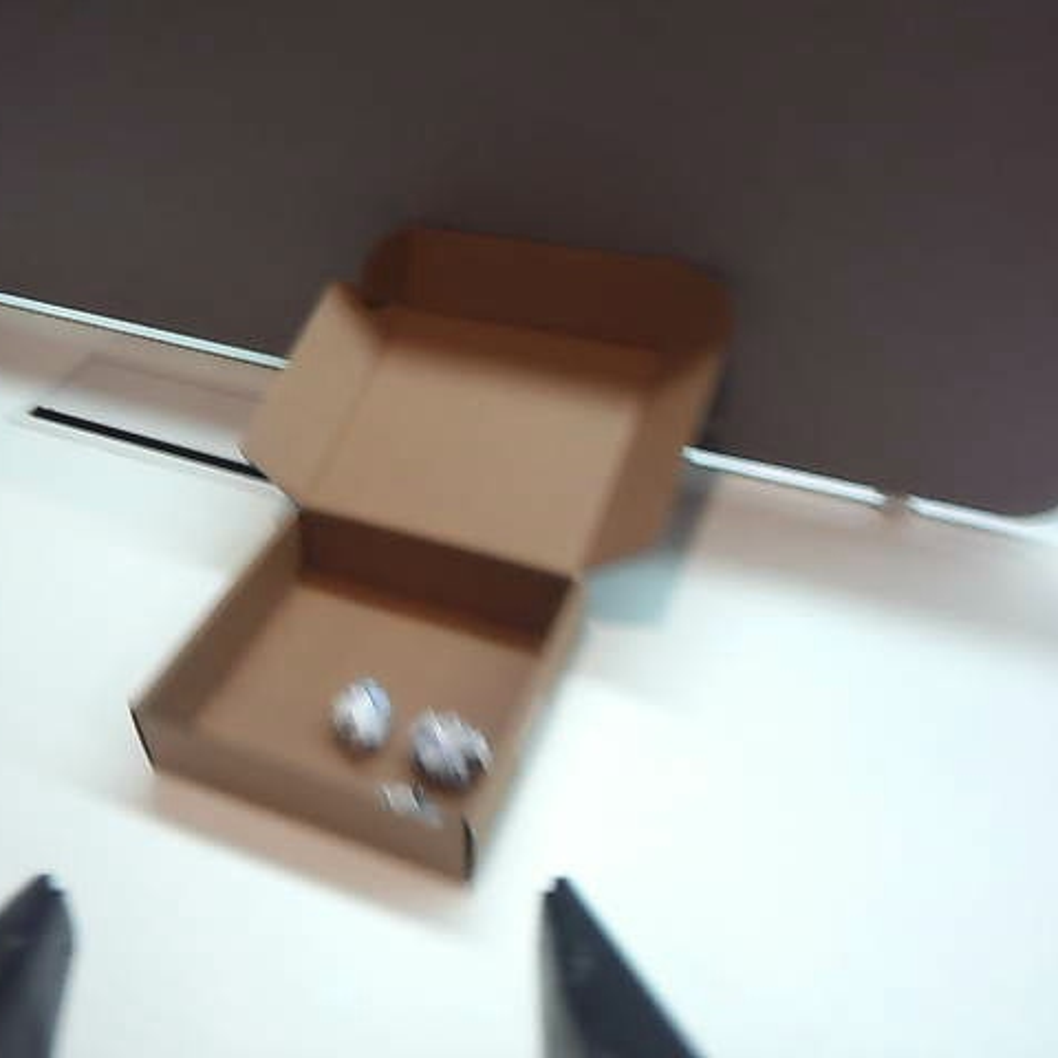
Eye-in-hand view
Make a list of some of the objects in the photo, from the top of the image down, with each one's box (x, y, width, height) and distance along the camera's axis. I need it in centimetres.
1. brown cardboard box: [134, 229, 596, 648], 67.4 cm
2. crumpled foil ball: [331, 679, 61, 73], 57.9 cm
3. crumpled foil ball: [410, 712, 82, 77], 55.4 cm

